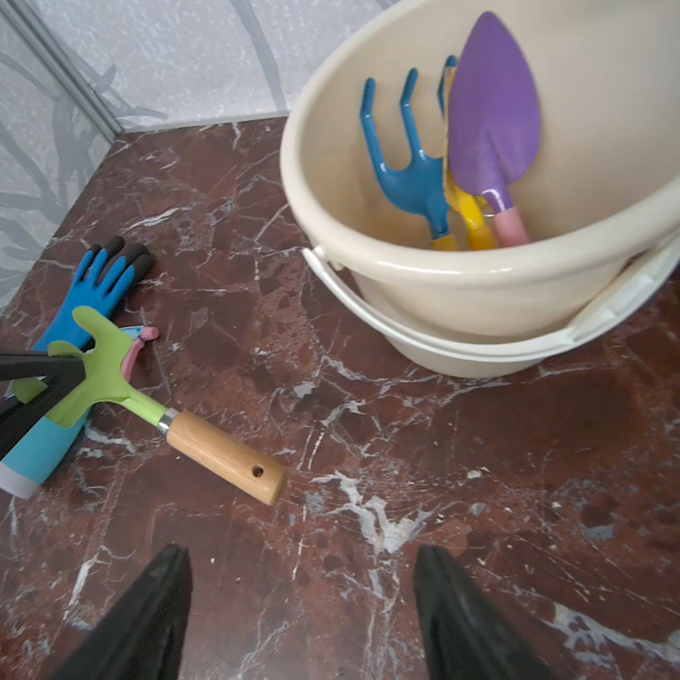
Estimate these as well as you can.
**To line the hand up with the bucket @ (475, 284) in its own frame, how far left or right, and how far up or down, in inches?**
2.8 in to the right, 1.5 in up

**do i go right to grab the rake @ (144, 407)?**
nope

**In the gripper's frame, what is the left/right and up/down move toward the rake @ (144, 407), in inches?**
4.2 in to the left, 2.5 in down

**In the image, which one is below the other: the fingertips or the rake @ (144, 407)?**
the fingertips

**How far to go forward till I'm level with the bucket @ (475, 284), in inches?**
3.4 in

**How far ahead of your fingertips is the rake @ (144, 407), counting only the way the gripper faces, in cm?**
14.8 cm

